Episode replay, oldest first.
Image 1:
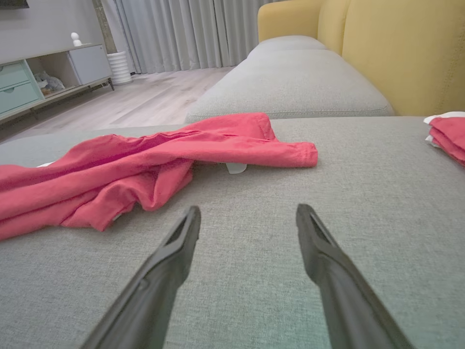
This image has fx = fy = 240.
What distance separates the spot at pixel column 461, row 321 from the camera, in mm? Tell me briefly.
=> 121 millimetres.
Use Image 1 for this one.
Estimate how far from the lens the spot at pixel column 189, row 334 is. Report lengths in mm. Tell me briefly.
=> The spot at pixel column 189, row 334 sits about 140 millimetres away.
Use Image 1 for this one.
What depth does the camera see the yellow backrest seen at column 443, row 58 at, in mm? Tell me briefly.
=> It's 466 millimetres away.
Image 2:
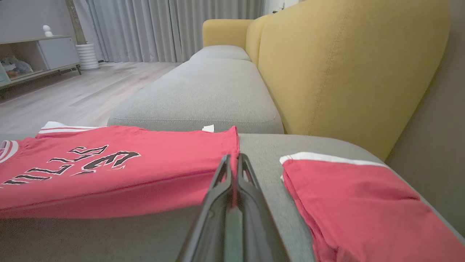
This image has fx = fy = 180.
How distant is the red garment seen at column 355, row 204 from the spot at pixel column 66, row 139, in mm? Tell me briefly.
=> Around 462 millimetres.
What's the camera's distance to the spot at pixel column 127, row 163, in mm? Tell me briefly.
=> Around 242 millimetres.
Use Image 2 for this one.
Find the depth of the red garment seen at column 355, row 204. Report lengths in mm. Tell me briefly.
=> Approximately 175 millimetres.
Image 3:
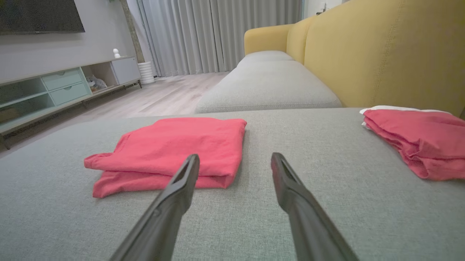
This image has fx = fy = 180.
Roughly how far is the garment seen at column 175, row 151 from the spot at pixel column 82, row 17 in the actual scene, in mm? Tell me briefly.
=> About 3202 millimetres, straight-line.
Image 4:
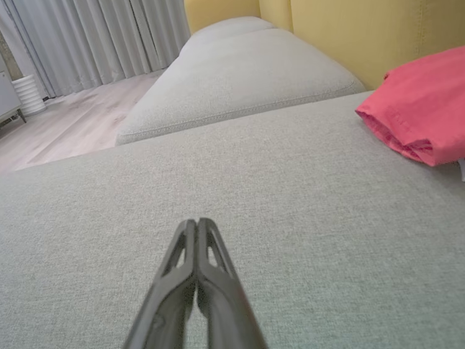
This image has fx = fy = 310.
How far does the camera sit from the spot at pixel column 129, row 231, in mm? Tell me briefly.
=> Depth: 249 millimetres.
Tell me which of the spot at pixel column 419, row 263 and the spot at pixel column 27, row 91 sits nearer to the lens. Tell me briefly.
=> the spot at pixel column 419, row 263
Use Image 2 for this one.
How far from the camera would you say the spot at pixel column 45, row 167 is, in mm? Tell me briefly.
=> It's roughly 241 millimetres from the lens.
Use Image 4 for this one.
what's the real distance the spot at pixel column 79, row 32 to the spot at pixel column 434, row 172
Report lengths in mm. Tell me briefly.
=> Roughly 4013 millimetres.
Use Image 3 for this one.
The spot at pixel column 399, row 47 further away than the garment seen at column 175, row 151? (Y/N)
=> Y.
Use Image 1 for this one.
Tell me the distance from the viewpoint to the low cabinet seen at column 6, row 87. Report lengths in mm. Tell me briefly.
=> The camera is 1827 millimetres from the low cabinet seen at column 6, row 87.
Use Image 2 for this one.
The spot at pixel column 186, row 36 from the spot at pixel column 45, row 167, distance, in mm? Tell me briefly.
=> ~3510 millimetres
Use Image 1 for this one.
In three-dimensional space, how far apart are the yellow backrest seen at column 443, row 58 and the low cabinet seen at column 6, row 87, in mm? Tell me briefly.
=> approx 2532 millimetres
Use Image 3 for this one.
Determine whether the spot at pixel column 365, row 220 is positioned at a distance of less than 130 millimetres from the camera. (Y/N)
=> N.
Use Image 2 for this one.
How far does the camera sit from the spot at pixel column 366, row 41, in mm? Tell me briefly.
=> It's about 369 millimetres away.
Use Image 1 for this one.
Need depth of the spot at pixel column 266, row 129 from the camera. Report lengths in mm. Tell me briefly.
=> 312 millimetres.
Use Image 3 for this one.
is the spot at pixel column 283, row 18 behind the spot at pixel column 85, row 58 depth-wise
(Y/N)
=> Y.
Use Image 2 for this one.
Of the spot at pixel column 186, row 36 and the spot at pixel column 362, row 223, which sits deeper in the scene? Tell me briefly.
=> The spot at pixel column 186, row 36 is more distant.
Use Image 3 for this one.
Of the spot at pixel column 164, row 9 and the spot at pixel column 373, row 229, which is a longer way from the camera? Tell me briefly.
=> Probably the spot at pixel column 164, row 9.
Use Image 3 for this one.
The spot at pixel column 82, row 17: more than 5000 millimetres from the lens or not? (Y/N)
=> N.
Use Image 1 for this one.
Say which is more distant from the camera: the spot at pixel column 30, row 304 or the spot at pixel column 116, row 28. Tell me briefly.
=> The spot at pixel column 116, row 28 is deeper.
